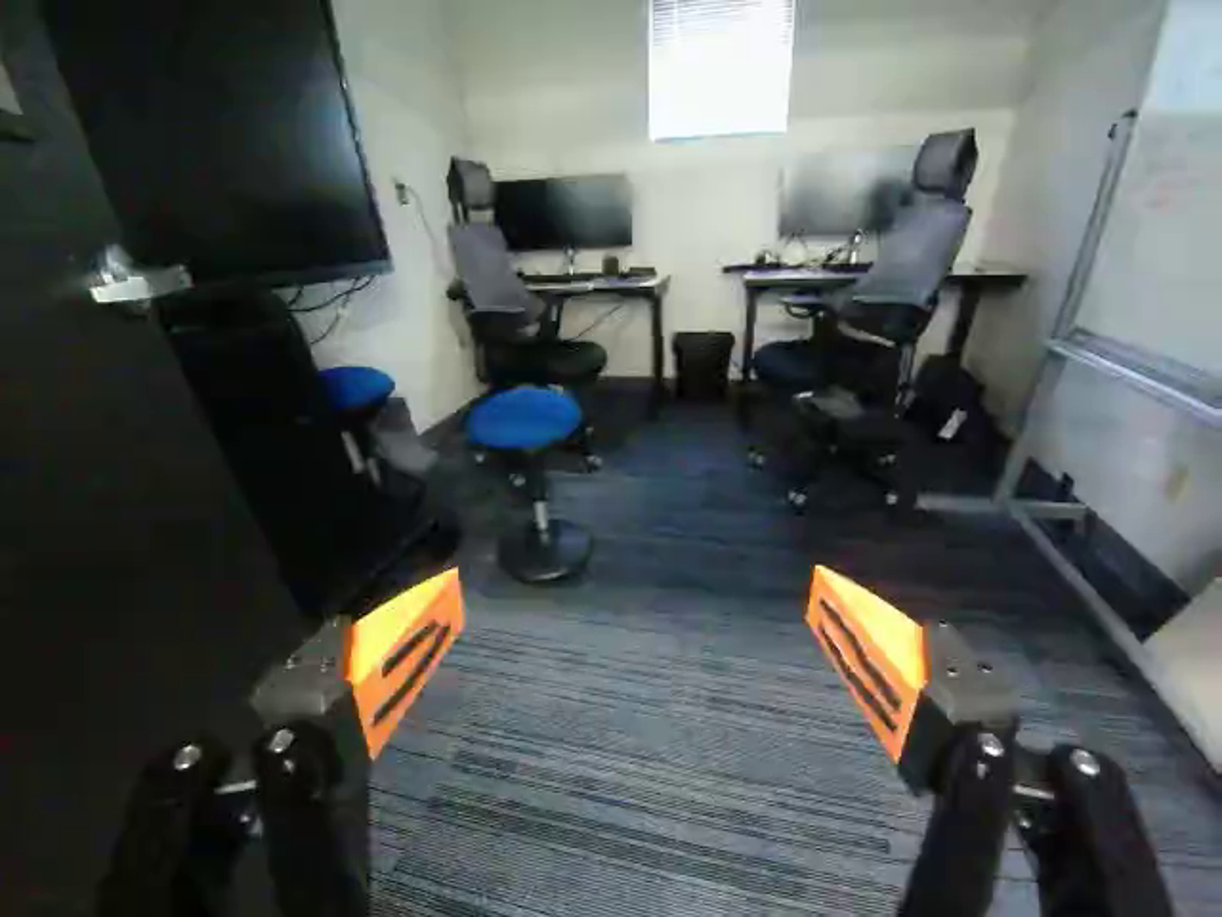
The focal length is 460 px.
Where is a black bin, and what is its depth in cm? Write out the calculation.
Position in the image: (701, 352)
Edges: (676, 366), (728, 366)
Span in pixels = 728 - 676 = 52 px
Real span ~ 32.2 cm
Distance from the camera = focal length * real span / span in pixels = 460 * 32.2 / 52 = 284.8 cm
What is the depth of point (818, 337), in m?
2.002
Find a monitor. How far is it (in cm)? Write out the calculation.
Position in the image: (545, 214)
Edges: (497, 215), (631, 210)
Span in pixels = sqrt((631 - 497)**2 + (215 - 210)**2) = 134 px
Real span ~ 79.4 cm
Distance from the camera = focal length * real span / span in pixels = 460 * 79.4 / 134 = 272.6 cm
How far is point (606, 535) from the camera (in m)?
1.721
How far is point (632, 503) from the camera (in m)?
1.918
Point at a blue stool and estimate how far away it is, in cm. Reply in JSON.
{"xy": [524, 421], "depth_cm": 129.0}
